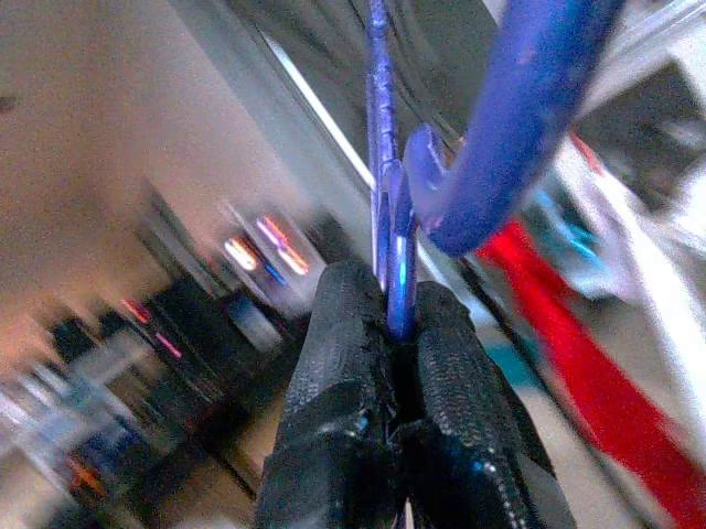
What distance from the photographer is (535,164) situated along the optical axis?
60mm

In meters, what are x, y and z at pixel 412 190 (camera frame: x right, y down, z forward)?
(0.009, -0.010, 0.068)

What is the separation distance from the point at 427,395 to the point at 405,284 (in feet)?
0.065

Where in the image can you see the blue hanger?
(496, 144)

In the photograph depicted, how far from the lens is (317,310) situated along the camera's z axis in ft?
0.257

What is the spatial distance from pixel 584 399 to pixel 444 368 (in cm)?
55.5

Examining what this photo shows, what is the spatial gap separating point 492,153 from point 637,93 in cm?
101.5

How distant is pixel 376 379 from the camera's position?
0.060 metres

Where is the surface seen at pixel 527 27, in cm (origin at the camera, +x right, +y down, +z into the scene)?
(2.2, -3.0, 5.7)

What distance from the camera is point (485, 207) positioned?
6.5cm

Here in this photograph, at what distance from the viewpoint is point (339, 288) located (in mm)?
80

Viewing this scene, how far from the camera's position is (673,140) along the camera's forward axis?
3.169 ft

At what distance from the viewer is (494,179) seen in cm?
6.2

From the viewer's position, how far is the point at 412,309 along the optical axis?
2.93 inches
